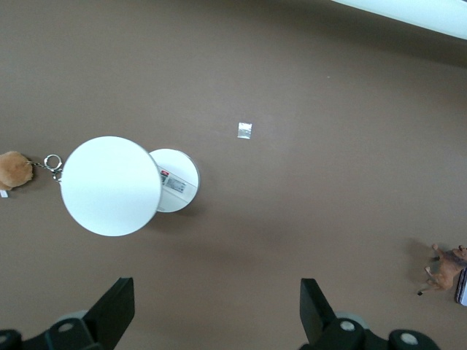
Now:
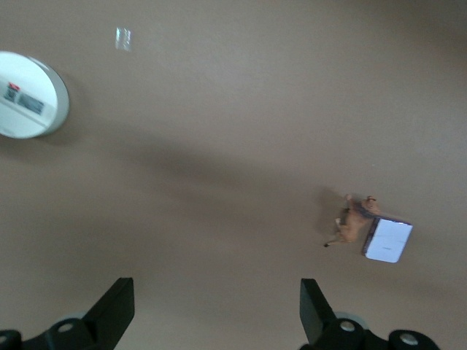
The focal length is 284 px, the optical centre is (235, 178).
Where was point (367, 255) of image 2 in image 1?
[461, 302]
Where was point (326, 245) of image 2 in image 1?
[420, 293]
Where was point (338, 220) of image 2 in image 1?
[428, 269]
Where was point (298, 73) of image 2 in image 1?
[382, 145]
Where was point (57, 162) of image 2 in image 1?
[187, 230]
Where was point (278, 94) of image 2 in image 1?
[366, 163]
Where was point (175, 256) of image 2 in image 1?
[284, 309]
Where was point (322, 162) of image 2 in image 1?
[408, 217]
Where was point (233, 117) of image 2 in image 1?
[331, 184]
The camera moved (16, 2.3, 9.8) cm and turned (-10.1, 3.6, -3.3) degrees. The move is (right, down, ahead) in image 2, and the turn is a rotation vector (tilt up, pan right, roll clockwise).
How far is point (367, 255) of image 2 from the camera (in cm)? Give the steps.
Match in image 1: (461, 302)
Lens distortion: small
With the camera's turn undone = (461, 302) rotated by (10.1, -3.6, 3.3) degrees = (416, 253)
Shift in x = 416 − 367 = 49 px
Pixels from centre = 416 − 235 = 181 px
Depth = (focal length × move right − pixels from centre × move ahead) ÷ shift = (284 × 16 − 181 × 9.8) ÷ 49 = (4544 − 1773.8) ÷ 49 = 2770.2 ÷ 49 = 56.5 cm
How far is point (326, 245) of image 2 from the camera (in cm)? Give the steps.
Match in image 1: (420, 293)
Lens distortion: small
With the camera's turn undone = (420, 293) rotated by (10.1, -3.6, 3.3) degrees = (382, 244)
Shift in x = 382 − 326 = 56 px
Pixels from centre = 382 − 235 = 147 px
Depth = (focal length × move right − pixels from centre × move ahead) ÷ shift = (284 × 16 − 147 × 9.8) ÷ 56 = (4544 − 1440.6) ÷ 56 = 3103.4 ÷ 56 = 55.4 cm
